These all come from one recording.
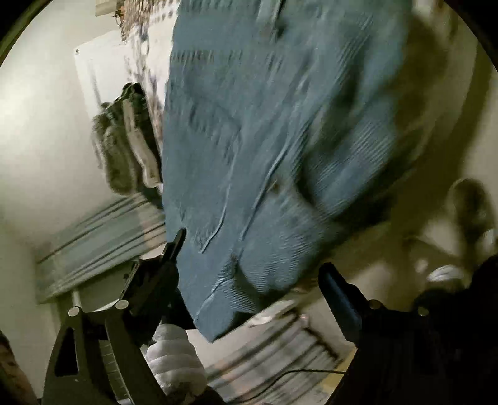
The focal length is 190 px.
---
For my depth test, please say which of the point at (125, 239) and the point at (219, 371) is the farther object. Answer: the point at (125, 239)
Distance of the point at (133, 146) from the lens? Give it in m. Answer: around 0.54 metres
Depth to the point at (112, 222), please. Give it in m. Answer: around 2.32 metres
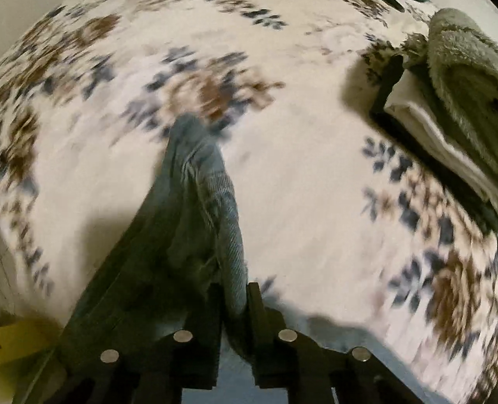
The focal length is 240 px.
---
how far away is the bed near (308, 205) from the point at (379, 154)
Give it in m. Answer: around 0.13 metres
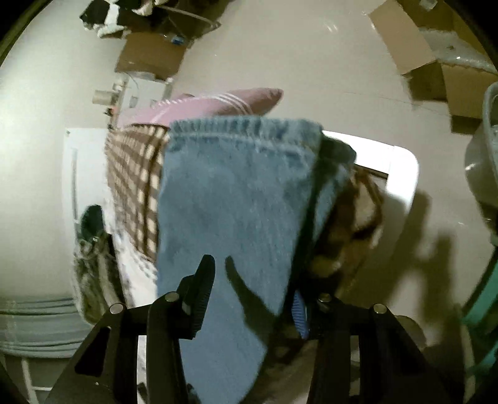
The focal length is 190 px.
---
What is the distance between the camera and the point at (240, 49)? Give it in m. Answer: around 0.65 metres
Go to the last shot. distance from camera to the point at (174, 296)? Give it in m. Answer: around 0.07 metres
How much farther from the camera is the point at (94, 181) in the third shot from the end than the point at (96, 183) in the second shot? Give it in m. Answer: 1.86 metres
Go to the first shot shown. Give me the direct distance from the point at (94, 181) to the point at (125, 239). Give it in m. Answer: around 1.01 metres
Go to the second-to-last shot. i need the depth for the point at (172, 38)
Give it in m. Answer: around 0.33 metres
